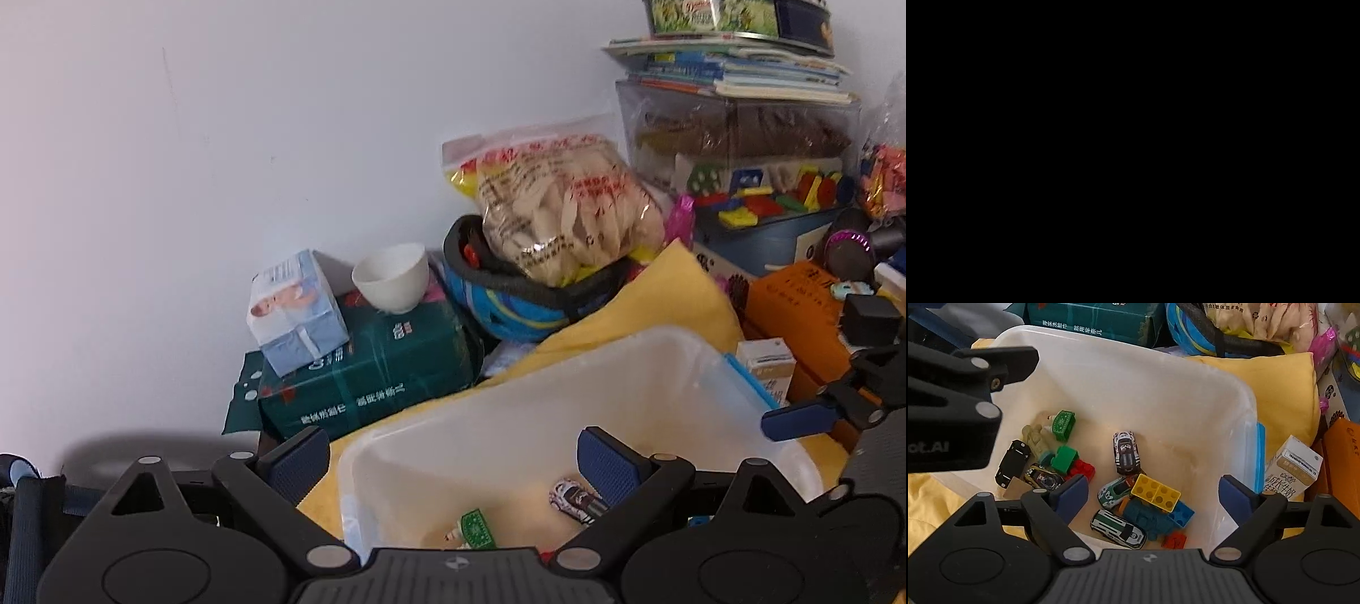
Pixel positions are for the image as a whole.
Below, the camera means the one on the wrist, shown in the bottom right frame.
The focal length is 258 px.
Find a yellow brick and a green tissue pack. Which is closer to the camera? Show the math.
Yellow brick: pixel (1155, 492), depth ~ 25.8 cm
Green tissue pack: pixel (1095, 318), depth ~ 42.4 cm
Comparison: 25.8 < 42.4
Answer: yellow brick
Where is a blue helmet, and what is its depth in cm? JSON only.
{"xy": [1202, 331], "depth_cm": 39.3}
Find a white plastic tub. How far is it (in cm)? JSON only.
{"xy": [1143, 359], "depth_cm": 24.1}
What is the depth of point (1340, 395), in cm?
41.6
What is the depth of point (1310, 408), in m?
0.30
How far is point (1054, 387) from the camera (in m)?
0.30
